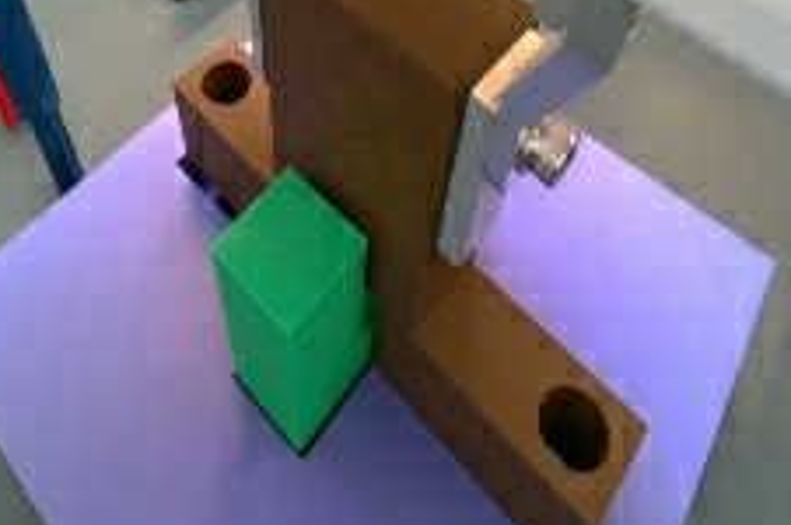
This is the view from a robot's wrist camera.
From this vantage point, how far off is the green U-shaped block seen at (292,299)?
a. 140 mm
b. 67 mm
a. 140 mm

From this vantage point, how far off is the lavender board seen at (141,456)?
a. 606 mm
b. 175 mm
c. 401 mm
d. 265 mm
b. 175 mm

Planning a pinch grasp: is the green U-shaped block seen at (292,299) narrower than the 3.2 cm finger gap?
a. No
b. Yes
a. No

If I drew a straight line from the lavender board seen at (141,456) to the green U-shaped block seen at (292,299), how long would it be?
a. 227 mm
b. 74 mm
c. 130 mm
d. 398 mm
b. 74 mm

